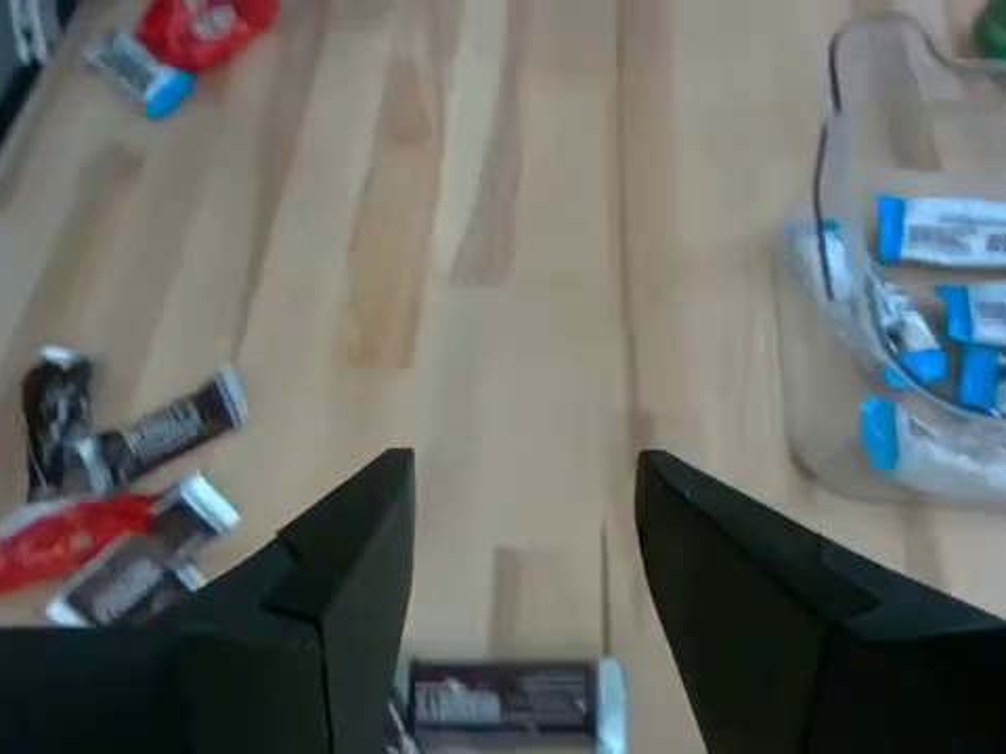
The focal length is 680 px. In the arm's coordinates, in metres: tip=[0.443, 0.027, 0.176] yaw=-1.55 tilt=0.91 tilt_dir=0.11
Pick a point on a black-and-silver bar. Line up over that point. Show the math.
Black-and-silver bar: pixel (504, 698)
Where the gripper would land: (555, 656)
Offset right in the picture: about -0.019 m
Offset up in the picture: about -0.015 m
Picture right, in the arm's axes = (cos(yaw), sin(yaw)) = (cos(-1.55), sin(-1.55)) = (0.021, -1.000)
Picture up, in the arm's axes = (-sin(yaw), cos(yaw)) = (1.000, 0.021)
Move = offset right * picture right + offset up * picture up = -0.019 * (0.021, -1.000) + (-0.015) * (1.000, 0.021) = (-0.015, 0.019) m
Target = tip + move = (0.443, 0.027) + (-0.015, 0.019) = (0.428, 0.046) m
Distance to move = sqrt((-0.015)^2 + 0.019^2) = 0.024 m
Lined up before moving (within 0.02 m)? 0.024 >= 0.02, so no
